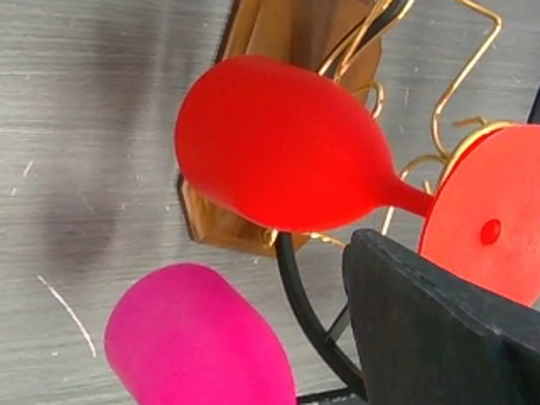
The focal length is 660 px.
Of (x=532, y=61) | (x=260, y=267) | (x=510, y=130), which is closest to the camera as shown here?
(x=510, y=130)

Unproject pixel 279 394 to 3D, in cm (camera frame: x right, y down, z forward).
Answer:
(0.3, 8.2, 29.5)

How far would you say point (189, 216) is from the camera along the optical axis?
0.478m

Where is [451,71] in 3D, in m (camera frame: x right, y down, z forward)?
(0.156, -0.115, 0.601)

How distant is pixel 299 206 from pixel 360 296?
15.6 centimetres

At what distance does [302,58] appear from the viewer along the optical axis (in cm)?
49.0

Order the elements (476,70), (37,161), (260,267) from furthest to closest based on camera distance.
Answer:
1. (476,70)
2. (260,267)
3. (37,161)

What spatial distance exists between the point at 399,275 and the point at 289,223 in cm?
19.2

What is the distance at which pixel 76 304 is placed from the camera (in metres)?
0.450

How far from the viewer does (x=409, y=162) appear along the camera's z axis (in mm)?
596

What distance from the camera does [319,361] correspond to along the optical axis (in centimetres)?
60.3

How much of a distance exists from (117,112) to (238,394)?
0.218 m

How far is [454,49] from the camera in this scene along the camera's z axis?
0.596 metres

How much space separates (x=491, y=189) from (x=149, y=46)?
0.273 m

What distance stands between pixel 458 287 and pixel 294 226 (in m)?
0.202

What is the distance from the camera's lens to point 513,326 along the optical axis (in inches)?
3.73

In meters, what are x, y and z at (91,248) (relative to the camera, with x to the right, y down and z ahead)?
(-0.122, 0.032, 0.446)

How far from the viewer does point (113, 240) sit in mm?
454

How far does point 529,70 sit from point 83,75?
443 millimetres

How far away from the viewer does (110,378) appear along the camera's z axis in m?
0.482

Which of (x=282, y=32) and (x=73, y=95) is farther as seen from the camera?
(x=282, y=32)

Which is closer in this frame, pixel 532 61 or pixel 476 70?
pixel 476 70
